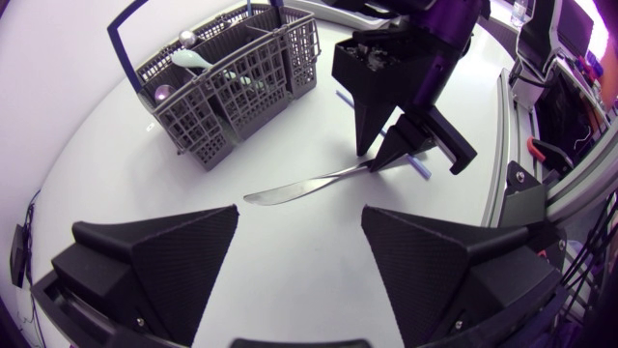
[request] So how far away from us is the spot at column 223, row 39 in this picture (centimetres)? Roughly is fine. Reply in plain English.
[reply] It's 24 centimeters away.
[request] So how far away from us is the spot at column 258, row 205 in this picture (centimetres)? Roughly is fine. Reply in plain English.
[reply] It's 23 centimeters away.
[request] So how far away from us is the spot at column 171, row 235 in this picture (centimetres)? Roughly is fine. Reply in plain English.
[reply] It's 5 centimeters away.
